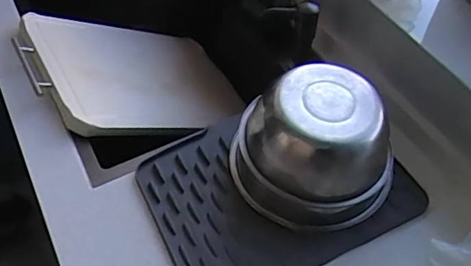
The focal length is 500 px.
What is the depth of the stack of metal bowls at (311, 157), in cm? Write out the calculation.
Edges: (313, 62), (313, 231)
Physical size: about 22.9 cm
Apparent size = 231 - 62 = 169 px
Depth = focal length * physical size / apparent size = 500 * 22.9 / 169 = 67.8 cm
